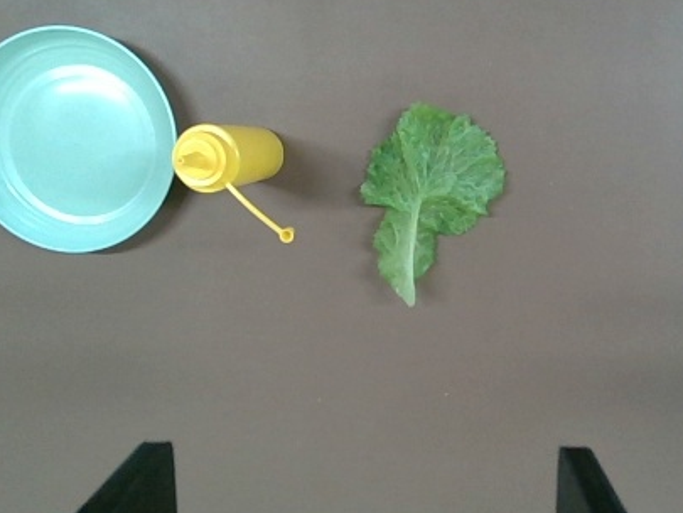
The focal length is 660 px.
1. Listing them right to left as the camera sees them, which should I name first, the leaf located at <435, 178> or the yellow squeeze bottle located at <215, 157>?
The leaf
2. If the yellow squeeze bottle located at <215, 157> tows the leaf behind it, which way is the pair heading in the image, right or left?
Left
